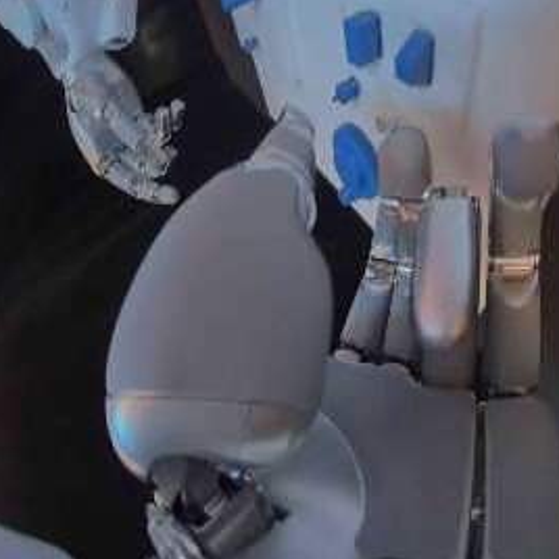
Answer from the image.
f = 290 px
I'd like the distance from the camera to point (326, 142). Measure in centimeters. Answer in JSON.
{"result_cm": 28.1}
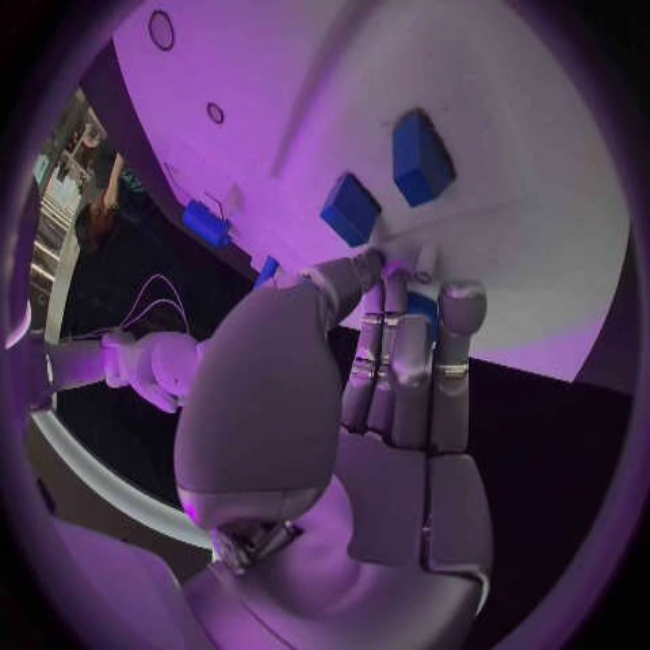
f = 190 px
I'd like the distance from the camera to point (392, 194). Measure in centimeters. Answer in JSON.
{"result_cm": 6.7}
